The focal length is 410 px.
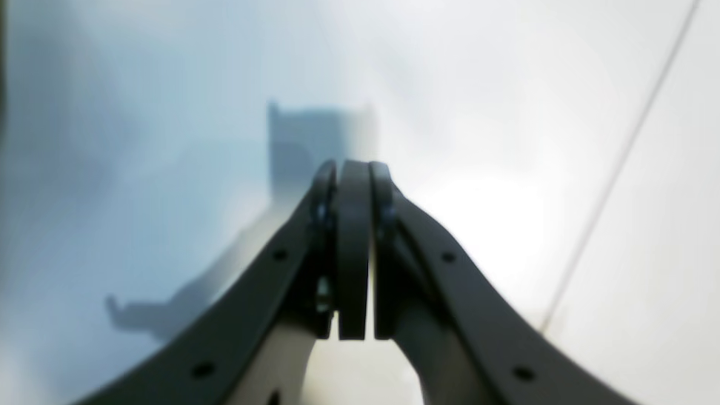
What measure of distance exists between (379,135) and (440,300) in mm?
73

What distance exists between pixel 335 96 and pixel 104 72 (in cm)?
7.1

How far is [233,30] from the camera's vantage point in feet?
0.403

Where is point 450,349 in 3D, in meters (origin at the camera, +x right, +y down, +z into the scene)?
(0.015, 0.025, 0.066)

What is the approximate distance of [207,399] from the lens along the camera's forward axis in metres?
0.051

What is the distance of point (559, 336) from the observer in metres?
0.158

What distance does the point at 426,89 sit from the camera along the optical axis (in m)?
0.128

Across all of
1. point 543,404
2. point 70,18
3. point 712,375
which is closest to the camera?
point 543,404

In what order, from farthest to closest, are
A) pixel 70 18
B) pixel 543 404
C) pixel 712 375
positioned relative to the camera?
pixel 712 375
pixel 70 18
pixel 543 404

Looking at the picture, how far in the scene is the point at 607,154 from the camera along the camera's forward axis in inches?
5.31

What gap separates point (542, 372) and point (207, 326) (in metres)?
0.052

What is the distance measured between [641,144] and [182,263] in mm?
163

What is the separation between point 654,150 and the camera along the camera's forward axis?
135 millimetres

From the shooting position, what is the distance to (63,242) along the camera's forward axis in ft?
0.474

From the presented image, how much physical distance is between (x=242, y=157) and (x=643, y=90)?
0.423 feet

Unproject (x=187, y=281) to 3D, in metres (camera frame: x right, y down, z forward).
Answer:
(-0.064, 0.030, 0.149)

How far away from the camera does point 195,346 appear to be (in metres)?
0.061

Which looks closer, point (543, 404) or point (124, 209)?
point (543, 404)

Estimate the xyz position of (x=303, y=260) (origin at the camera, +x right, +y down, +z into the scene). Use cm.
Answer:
(-1.1, 1.2, 8.2)

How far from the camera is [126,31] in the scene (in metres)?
0.123

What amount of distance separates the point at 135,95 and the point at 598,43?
14.2 cm

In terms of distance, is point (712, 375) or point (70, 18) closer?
point (70, 18)
